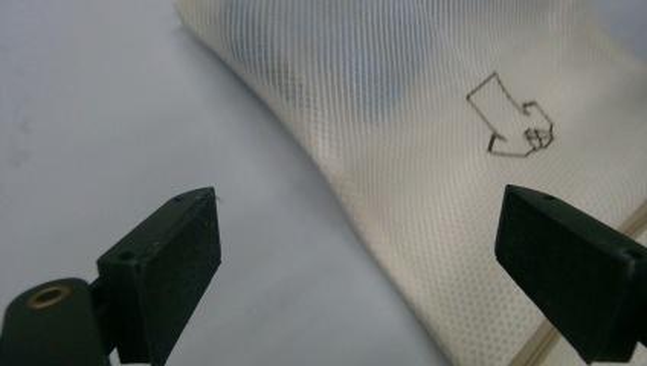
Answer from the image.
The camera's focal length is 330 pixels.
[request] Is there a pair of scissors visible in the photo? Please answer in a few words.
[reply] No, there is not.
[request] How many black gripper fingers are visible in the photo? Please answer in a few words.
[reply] Two gripper fingers.
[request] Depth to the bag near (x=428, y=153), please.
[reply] 0.201 m
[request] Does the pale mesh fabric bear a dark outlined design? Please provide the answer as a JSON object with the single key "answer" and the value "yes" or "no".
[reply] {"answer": "yes"}
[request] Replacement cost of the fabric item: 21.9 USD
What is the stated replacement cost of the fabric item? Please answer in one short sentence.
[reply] The stated replacement cost is 21.9 USD.
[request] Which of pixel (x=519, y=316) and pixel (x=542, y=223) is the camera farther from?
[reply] Pixel (x=519, y=316)
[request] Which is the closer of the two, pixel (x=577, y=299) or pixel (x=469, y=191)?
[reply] Pixel (x=577, y=299)
